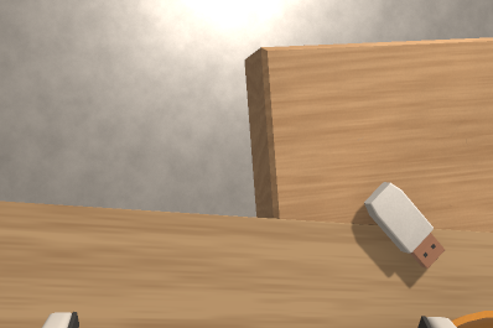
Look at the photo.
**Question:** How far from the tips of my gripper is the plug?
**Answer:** 12.2 centimetres

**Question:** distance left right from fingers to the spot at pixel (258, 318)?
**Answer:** Right by 1.2 centimetres

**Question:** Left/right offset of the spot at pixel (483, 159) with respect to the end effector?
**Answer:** Right by 11.9 centimetres

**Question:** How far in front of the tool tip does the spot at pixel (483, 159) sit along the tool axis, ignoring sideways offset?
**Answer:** 11.9 centimetres

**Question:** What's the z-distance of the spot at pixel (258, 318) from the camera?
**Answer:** 20.5 centimetres

